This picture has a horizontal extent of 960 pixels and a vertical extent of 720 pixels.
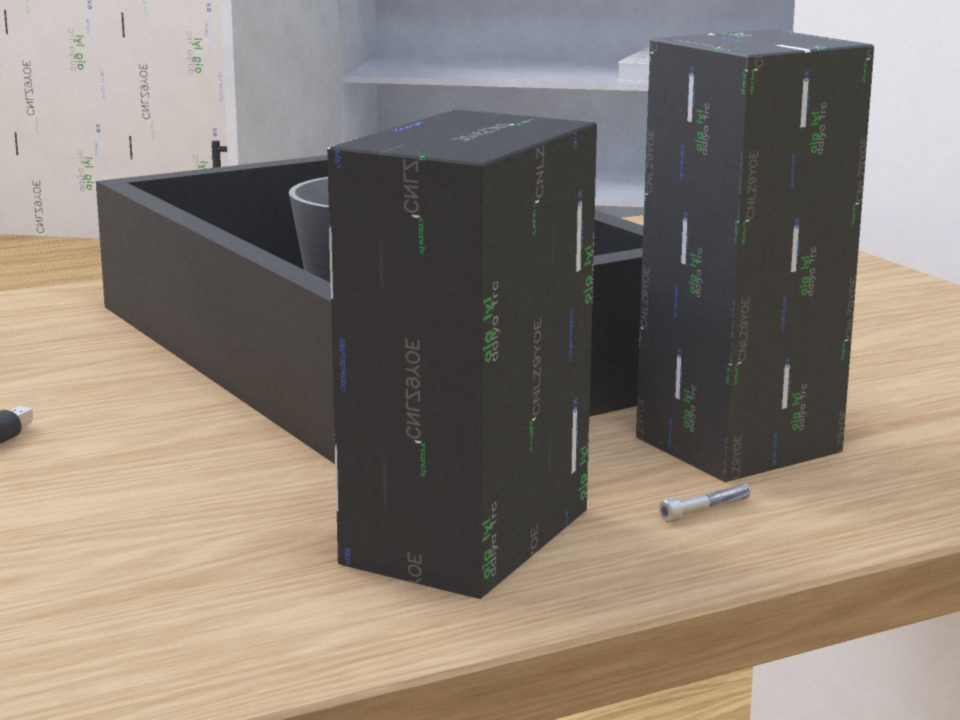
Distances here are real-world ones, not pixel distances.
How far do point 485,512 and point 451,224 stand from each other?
106 millimetres

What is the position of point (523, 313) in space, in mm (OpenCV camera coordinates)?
(16, -17, 590)

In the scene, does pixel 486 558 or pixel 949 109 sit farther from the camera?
pixel 949 109

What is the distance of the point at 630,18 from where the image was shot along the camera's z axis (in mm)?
2566

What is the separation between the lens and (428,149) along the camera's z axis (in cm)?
56.8

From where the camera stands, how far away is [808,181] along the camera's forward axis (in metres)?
0.680

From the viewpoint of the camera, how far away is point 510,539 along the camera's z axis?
1.999 ft

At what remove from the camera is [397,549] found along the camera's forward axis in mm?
607

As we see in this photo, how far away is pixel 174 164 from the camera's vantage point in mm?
3571

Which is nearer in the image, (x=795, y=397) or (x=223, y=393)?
(x=795, y=397)

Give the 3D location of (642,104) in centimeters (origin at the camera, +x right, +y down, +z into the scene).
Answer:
(26.0, -40.8, 260.4)

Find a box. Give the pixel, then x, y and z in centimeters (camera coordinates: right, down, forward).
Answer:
(461, 343), at (-0.6, -0.6, 56.8)

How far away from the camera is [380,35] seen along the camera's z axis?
263.8 cm

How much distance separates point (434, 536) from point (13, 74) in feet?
10.531

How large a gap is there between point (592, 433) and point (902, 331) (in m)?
0.246

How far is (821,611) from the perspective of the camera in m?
0.616

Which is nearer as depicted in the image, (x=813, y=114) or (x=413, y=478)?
(x=413, y=478)

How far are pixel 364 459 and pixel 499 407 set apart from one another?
5.7 cm
